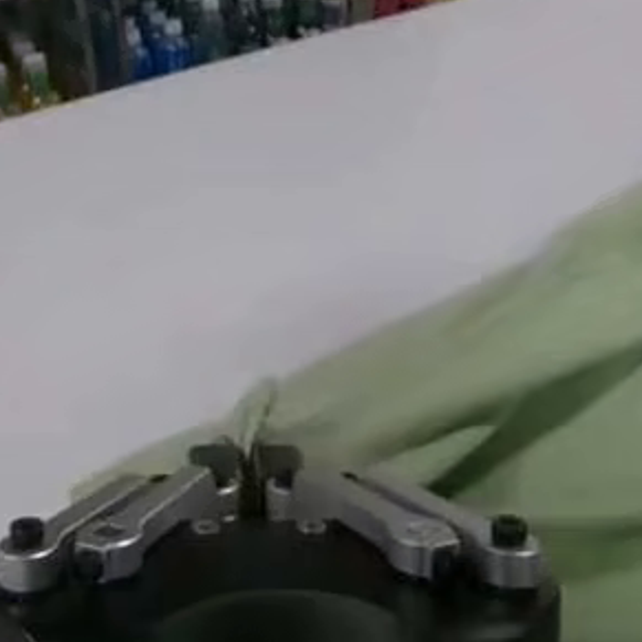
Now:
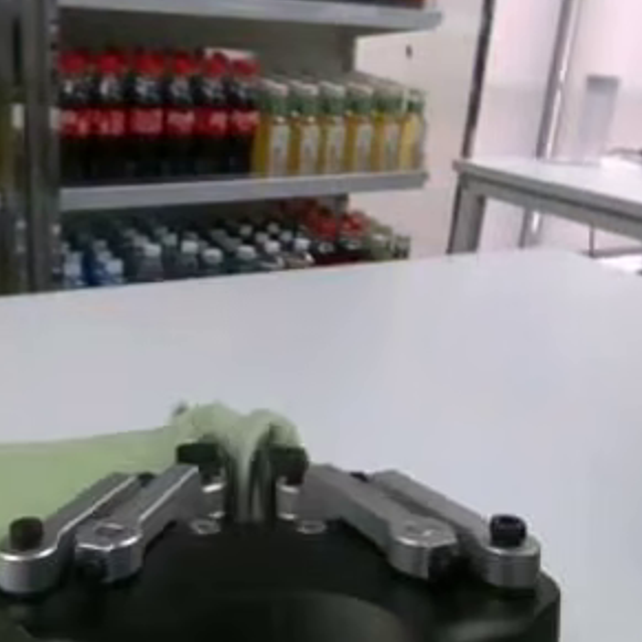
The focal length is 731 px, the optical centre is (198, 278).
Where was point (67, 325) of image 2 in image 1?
[247, 103]
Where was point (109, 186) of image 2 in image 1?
out of view
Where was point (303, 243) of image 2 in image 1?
out of view
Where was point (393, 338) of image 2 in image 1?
[584, 69]
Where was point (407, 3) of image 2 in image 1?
out of view
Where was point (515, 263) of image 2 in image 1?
out of view
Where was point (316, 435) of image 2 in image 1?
[565, 184]
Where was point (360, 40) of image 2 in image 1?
out of view
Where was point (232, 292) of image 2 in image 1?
[392, 41]
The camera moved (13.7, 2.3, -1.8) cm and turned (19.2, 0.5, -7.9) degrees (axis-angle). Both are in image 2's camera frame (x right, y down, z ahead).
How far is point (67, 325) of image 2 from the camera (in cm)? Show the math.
Match in image 1: (247, 103)
Lens distortion: small
Corrected for the turn = (247, 103) rotated by (-19.2, -0.5, 7.9) degrees = (246, 358)
Parallax in x = 246 - 67 = 179 px
Pixels from centre = 246 - 198 = 48 px
Depth = (focal length * move right - pixels from centre * move ahead) / parallax = (731 * 13.7 - 48 * (-1.8)) / 179 = (10014.7 - (-86.4)) / 179 = 10101.1 / 179 = 56.4 cm
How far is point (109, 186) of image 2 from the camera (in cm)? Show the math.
Match in image 1: out of view, so can't triangulate
Estimated depth ≈ 136.7 cm
